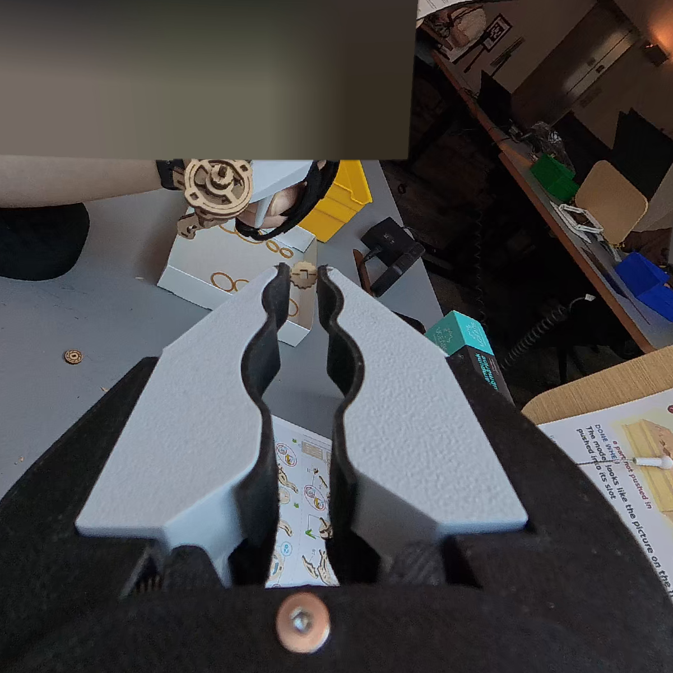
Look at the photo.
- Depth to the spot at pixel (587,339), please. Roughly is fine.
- approx. 194 cm
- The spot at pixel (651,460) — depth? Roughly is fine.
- approx. 36 cm
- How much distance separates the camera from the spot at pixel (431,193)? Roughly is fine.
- approx. 327 cm
